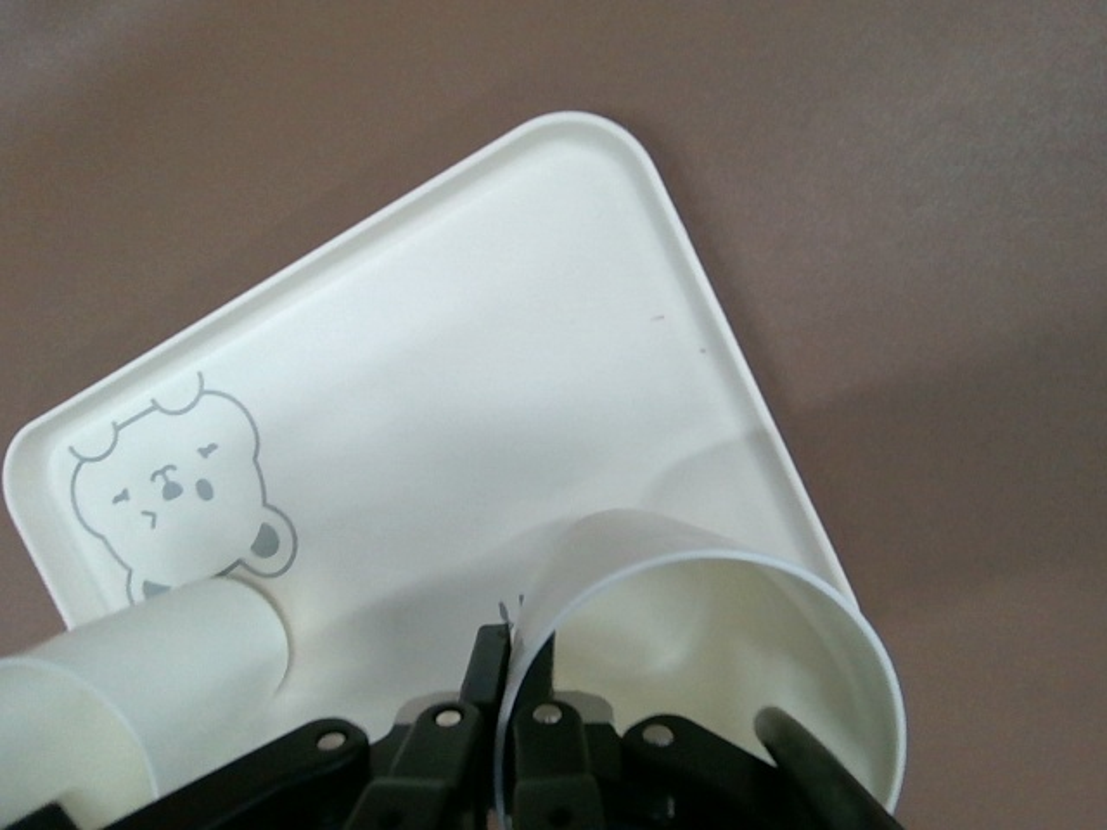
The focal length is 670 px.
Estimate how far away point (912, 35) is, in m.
0.206
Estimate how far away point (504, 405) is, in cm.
24.7
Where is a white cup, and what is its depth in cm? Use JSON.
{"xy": [675, 621], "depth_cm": 21.7}
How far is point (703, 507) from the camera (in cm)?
23.6
